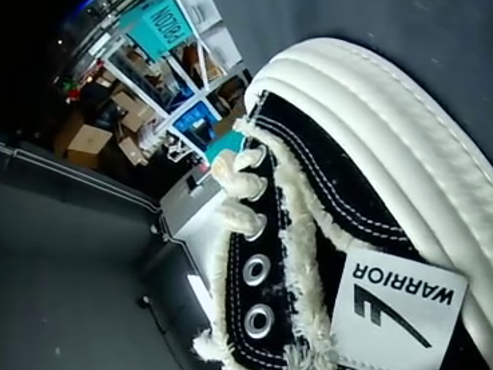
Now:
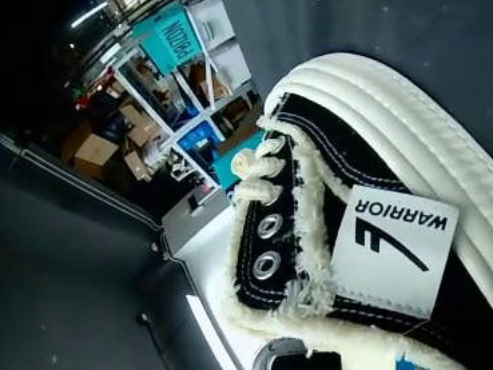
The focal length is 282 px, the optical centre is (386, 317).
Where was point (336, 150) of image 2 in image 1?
[324, 175]
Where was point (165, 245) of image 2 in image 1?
[164, 226]
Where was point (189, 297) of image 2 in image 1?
[189, 276]
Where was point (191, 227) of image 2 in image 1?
[190, 207]
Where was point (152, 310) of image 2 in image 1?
[154, 291]
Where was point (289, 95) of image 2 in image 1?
[267, 94]
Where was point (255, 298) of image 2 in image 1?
[252, 360]
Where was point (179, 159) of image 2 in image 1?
[176, 141]
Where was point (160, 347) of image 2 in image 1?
[163, 329]
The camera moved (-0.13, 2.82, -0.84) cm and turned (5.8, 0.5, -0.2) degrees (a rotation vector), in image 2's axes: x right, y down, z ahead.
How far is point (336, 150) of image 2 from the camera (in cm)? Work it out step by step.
In image 1: (324, 175)
Lens distortion: too large to triangulate
Depth ≈ 9.8 cm
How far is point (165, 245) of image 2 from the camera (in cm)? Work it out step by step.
In image 1: (164, 226)
Lens distortion: too large to triangulate
Depth ≈ 258.6 cm
